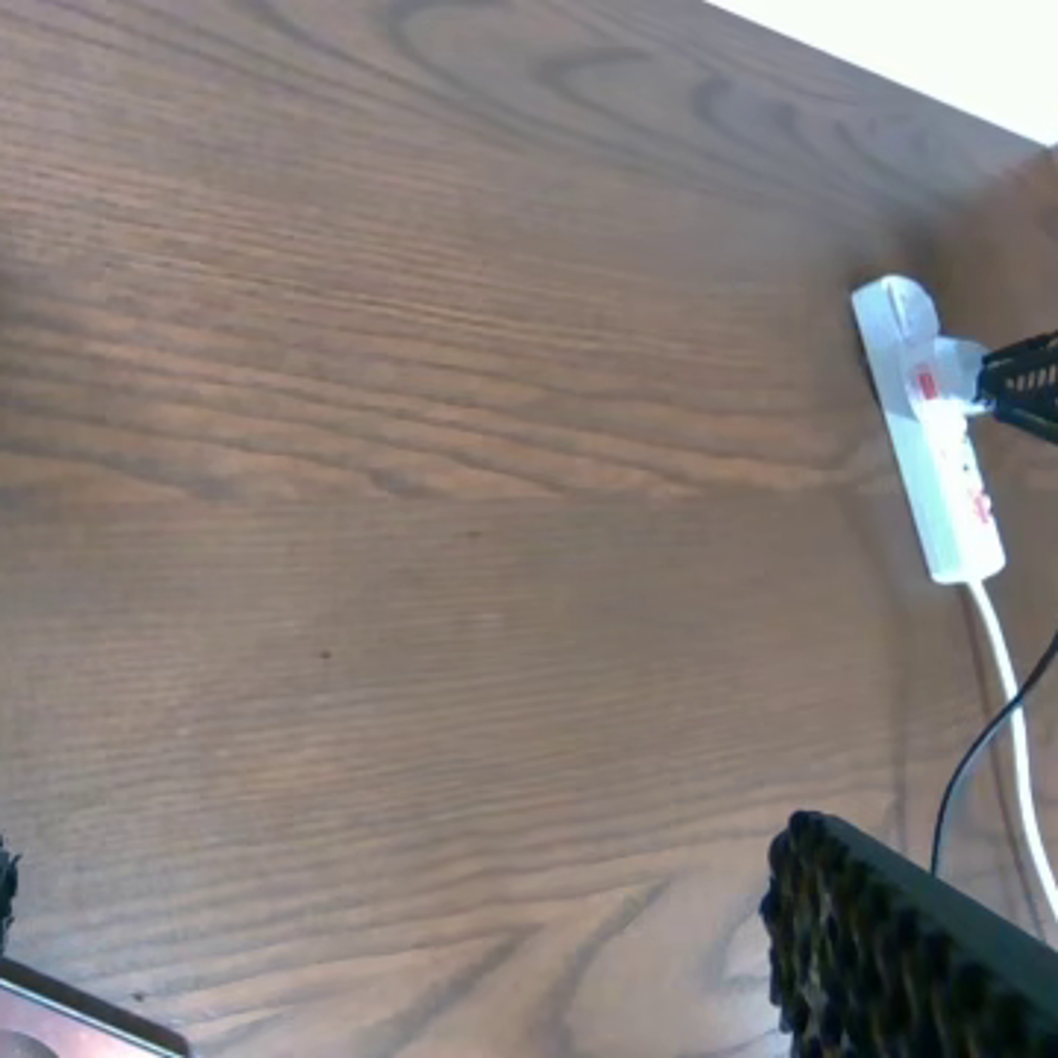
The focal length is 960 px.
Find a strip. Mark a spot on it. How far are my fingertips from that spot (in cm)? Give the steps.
Where the fingertips would meet: pixel (386, 867), depth ≈ 9.5 cm
Strip: pixel (930, 427), depth ≈ 61.1 cm
Forward = object depth − fingertip depth = 61.1 − 9.5 = 51.6 cm
Right of the fingertips ≈ 34.4 cm
Down from the fingertips ≈ -9.9 cm
Straight-line distance = √(forward² + right² + down²) = √(51.6² + 34.4² + (-9.9)²) = 62.8 cm
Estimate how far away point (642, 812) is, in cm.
43.0
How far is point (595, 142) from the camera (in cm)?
54.1
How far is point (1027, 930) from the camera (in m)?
0.570
